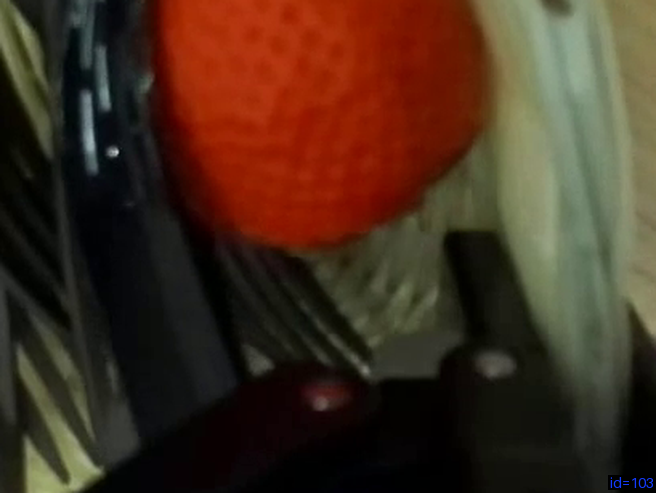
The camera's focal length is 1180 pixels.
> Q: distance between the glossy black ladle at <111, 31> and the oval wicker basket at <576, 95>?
0.065 meters
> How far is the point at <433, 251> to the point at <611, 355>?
0.051 meters
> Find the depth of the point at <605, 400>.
0.139 meters
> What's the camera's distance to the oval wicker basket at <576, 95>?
0.124 meters
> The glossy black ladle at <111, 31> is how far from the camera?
0.156 meters
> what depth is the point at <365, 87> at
0.146 meters
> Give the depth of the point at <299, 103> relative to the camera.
0.147 meters
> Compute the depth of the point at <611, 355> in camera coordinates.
0.132 meters
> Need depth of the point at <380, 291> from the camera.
0.188 meters
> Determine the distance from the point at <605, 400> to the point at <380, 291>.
0.056 meters
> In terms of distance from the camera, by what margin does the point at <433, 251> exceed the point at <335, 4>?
0.035 meters
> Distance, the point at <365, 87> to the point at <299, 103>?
0.008 meters
